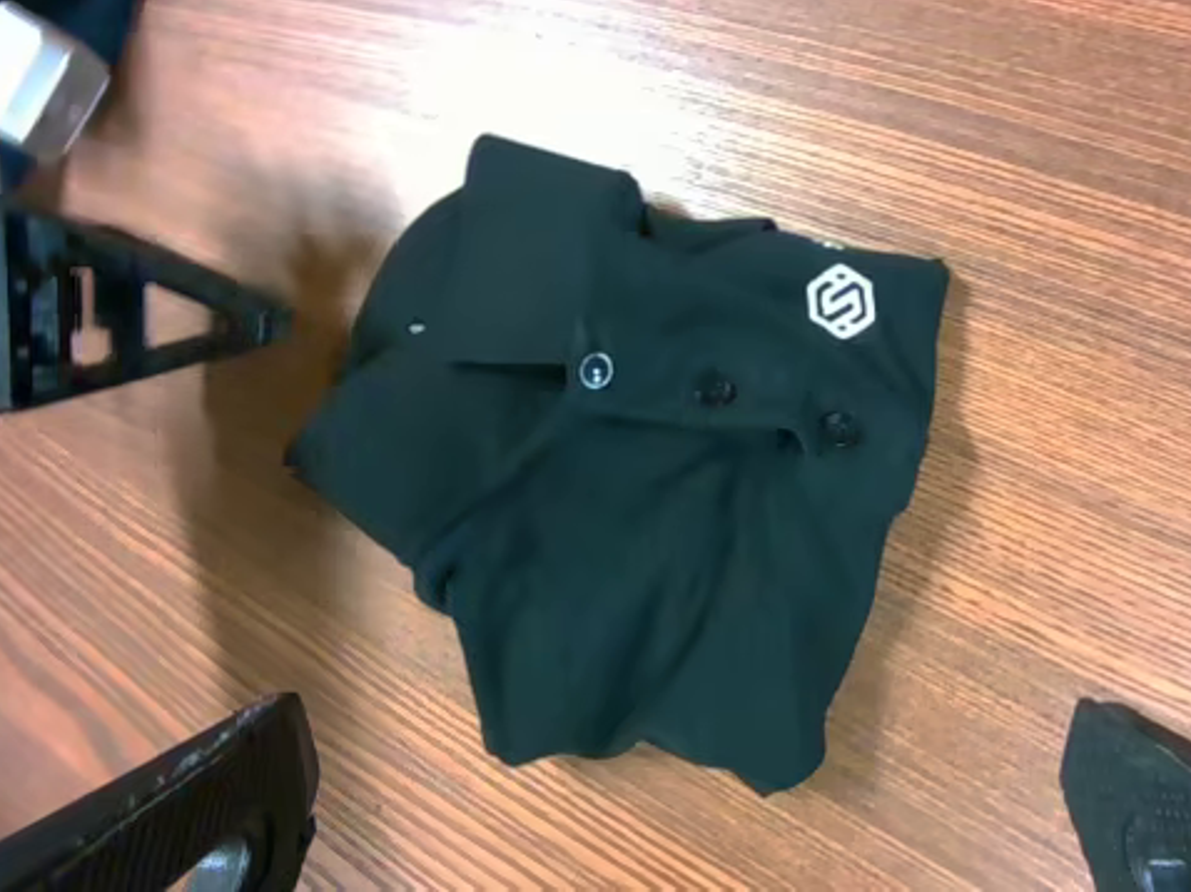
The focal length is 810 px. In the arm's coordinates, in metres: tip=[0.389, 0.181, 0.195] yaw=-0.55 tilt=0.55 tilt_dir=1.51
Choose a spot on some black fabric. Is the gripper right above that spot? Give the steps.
Black fabric: at (634, 521)
Spot straight below the gripper: (861, 571)
Offset right in the picture ≈ -0.078 m
Offset up in the picture ≈ 0.016 m
Picture right, in the arm's axes = (cos(yaw), sin(yaw)) = (cos(-0.55), sin(-0.55)) = (0.853, -0.523)
Picture up, in the arm's axes = (-sin(yaw), cos(yaw)) = (0.523, 0.853)
Move = offset right × picture right + offset up × picture up = -0.078 × (0.853, -0.523) + 0.016 × (0.523, 0.853) = (-0.058, 0.054) m
New position = tip + move = (0.389, 0.181) + (-0.058, 0.054) = (0.331, 0.235) m
Distance to move = √((-0.058)² + 0.054²) = 0.079 m
Lined up (within 0.02 m)? 0.079 ≥ 0.02, so no
